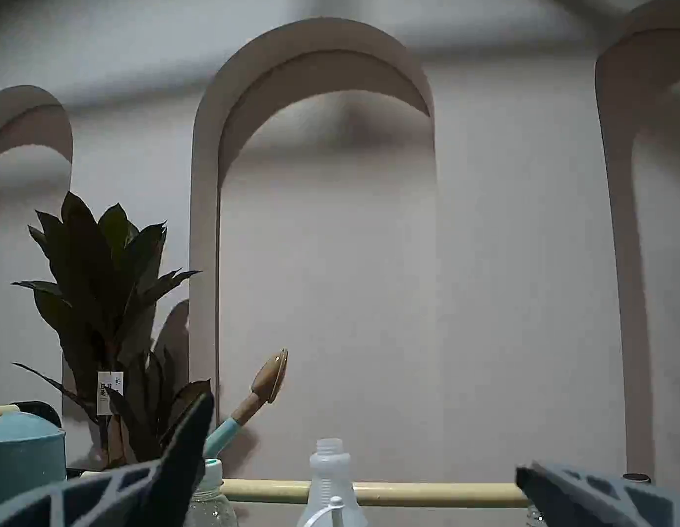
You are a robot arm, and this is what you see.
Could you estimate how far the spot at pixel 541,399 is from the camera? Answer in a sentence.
It's roughly 1.27 m from the lens.

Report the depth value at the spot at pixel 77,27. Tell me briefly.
Looks like 1.89 m.

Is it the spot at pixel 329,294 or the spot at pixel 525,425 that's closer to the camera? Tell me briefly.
Closer: the spot at pixel 525,425

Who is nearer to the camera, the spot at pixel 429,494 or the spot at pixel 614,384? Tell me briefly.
The spot at pixel 429,494, it seems.

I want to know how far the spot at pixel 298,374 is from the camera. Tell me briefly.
Around 1.62 m.

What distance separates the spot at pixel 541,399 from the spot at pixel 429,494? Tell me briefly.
approx 0.91 m

